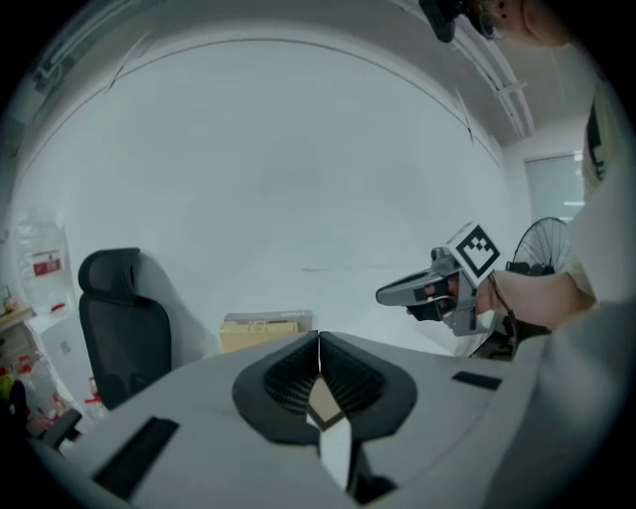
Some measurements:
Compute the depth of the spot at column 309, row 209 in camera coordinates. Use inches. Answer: 18.3in.
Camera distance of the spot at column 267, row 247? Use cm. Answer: 44.6cm.
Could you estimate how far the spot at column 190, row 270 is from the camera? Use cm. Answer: 39.2cm.
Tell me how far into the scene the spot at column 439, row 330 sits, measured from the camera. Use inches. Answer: 28.3in.
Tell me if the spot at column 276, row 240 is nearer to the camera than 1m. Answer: Yes.
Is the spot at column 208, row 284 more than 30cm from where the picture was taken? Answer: Yes.
